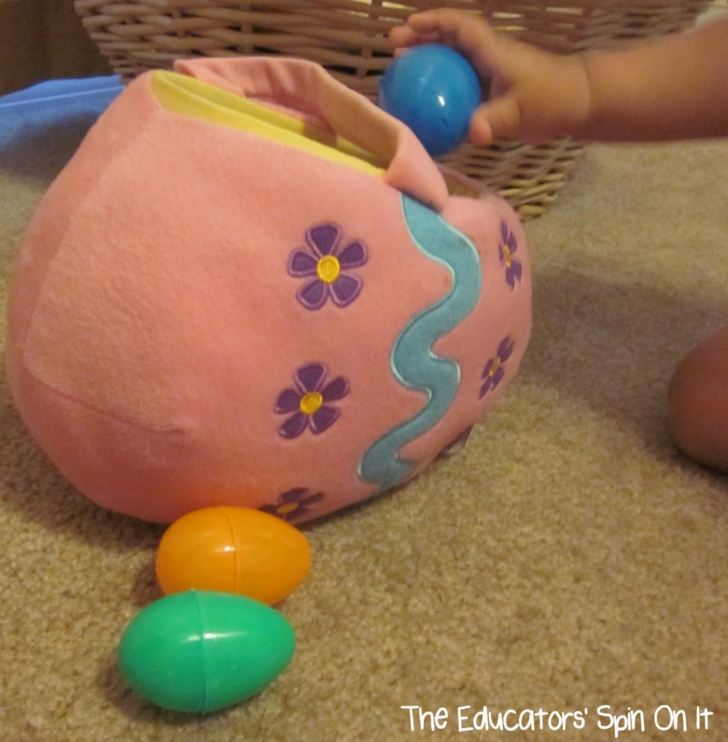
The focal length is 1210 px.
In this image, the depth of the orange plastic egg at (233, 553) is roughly 44.2 cm.
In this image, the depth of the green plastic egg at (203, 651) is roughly 40.9 cm.
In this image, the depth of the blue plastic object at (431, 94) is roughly 49.5 cm.
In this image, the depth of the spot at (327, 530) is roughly 50.6 cm.
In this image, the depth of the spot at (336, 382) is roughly 45.3 cm.
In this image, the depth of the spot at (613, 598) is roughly 48.8 cm.
